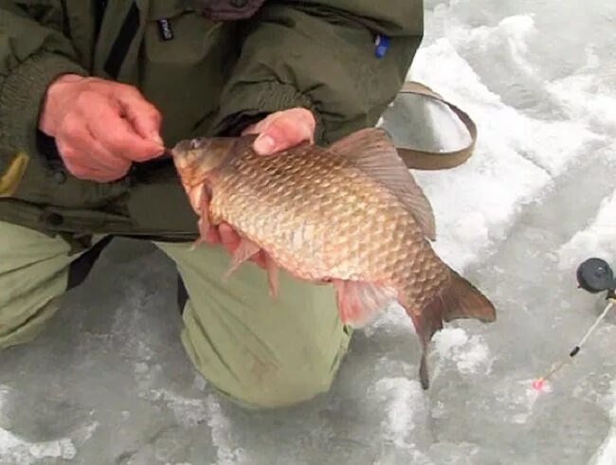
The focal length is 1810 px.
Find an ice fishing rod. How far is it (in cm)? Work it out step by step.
Position in the image: (591, 284)
Edges: (539, 390), (606, 262)
Size in pixels = sqrt((606 - 539)^2 + (390 - 262)^2) = 144 px
True size: about 17.6 cm
Depth = focal length * true size / size in pixels = 1810 * 17.6 / 144 = 221.2 cm
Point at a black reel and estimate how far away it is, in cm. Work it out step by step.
Position in the image: (596, 277)
Edges: (579, 265), (615, 289)
Size in pixels = sqrt((615 - 579)^2 + (289 - 265)^2) = 43 px
True size: about 5.3 cm
Depth = focal length * true size / size in pixels = 1810 * 5.3 / 43 = 223.1 cm
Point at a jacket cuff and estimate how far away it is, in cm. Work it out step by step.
Position in the image: (261, 106)
Edges: (219, 109), (313, 102)
Size in pixels = sqrt((313 - 219)^2 + (109 - 102)^2) = 94 px
True size: about 9.9 cm
Depth = focal length * true size / size in pixels = 1810 * 9.9 / 94 = 190.6 cm
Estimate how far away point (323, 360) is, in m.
2.122
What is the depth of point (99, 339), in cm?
223.0
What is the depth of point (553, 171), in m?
2.420
